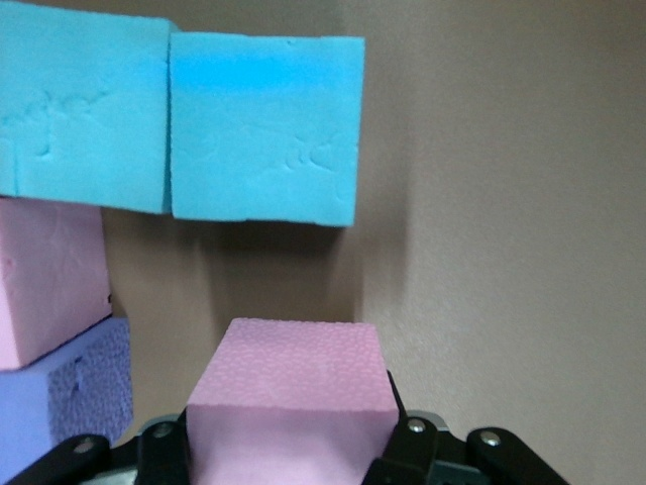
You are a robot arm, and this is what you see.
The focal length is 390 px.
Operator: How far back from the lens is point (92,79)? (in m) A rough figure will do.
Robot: 0.12 m.
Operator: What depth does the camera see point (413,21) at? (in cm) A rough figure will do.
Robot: 17 cm.
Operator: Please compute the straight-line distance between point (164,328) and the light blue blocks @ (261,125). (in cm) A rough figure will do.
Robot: 13 cm.
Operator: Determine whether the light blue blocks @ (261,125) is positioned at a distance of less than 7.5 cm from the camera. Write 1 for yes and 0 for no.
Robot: 0
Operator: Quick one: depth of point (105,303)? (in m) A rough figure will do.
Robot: 0.20 m.
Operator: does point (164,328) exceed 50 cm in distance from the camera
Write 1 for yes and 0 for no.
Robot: 0
